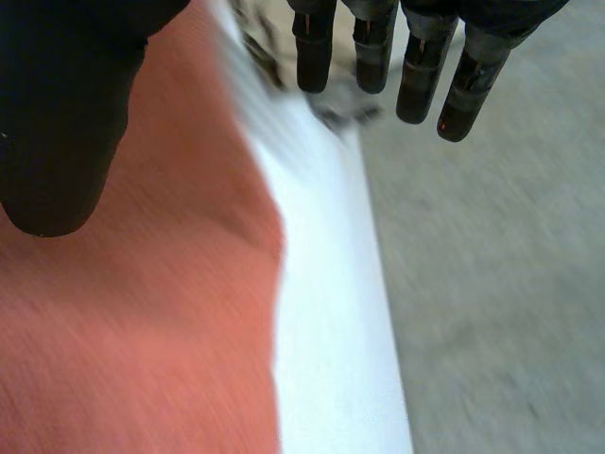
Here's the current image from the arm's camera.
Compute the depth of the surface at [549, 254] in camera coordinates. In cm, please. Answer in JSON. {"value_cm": 55.4}
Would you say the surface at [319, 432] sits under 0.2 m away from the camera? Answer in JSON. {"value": false}
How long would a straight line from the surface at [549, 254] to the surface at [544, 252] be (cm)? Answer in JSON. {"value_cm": 0.7}
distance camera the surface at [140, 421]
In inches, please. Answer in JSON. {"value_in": 6.2}
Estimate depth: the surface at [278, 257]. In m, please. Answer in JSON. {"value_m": 0.307}
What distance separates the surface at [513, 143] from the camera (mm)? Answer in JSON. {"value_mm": 648}
